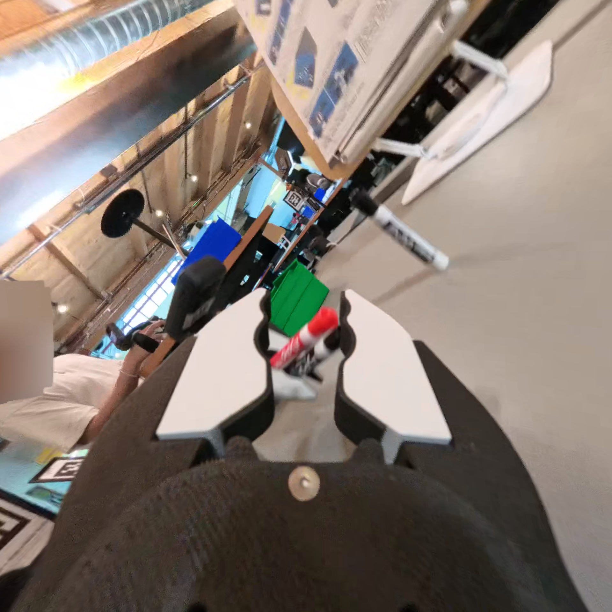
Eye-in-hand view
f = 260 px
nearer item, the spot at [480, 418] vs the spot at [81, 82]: the spot at [480, 418]
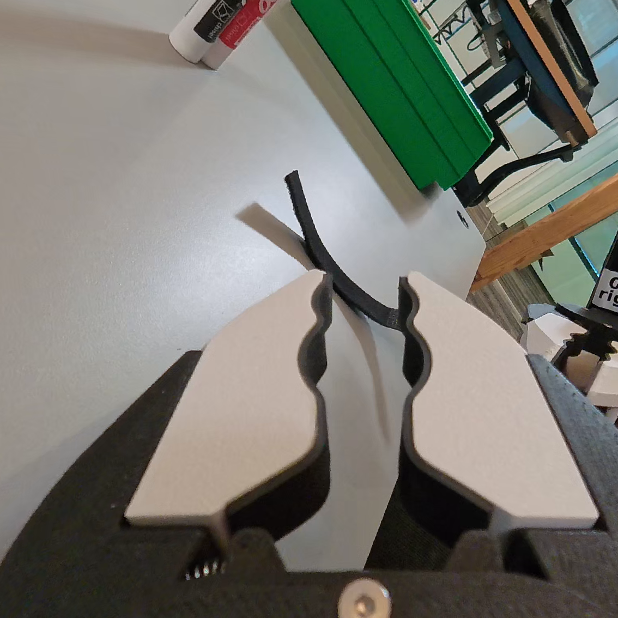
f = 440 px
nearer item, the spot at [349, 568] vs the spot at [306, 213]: the spot at [349, 568]
